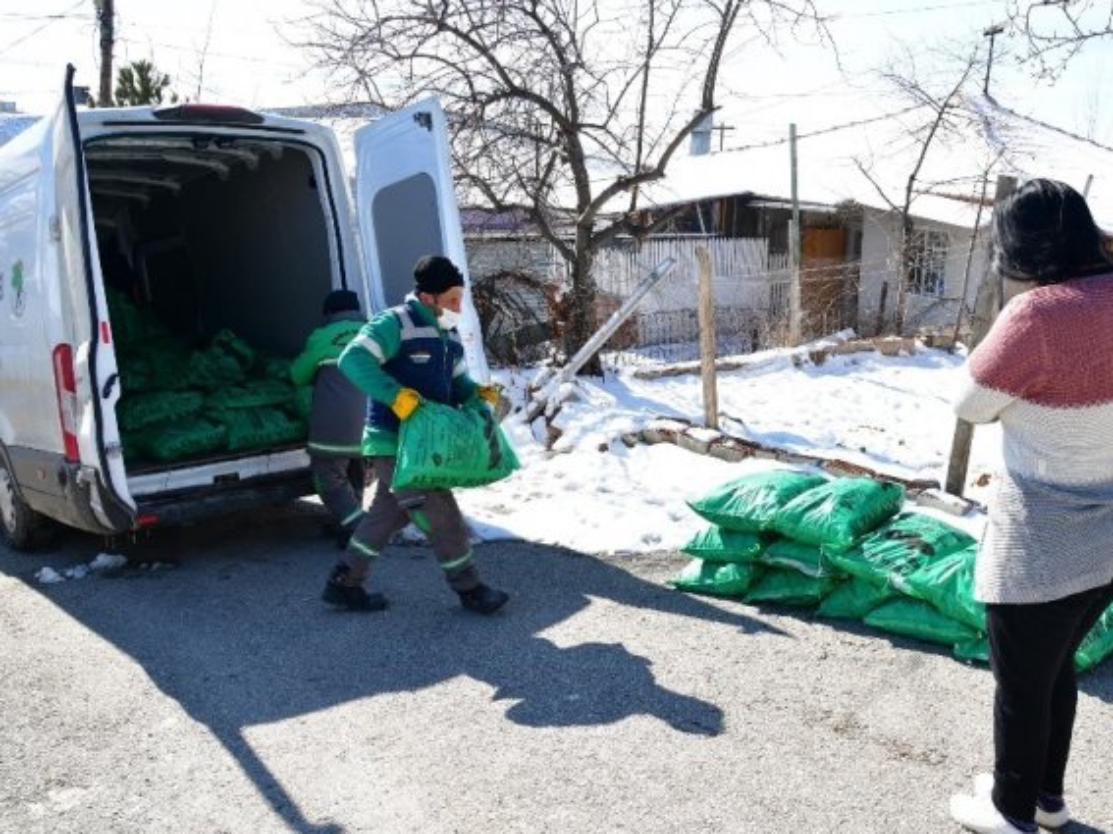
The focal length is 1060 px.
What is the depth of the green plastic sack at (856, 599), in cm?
476.2
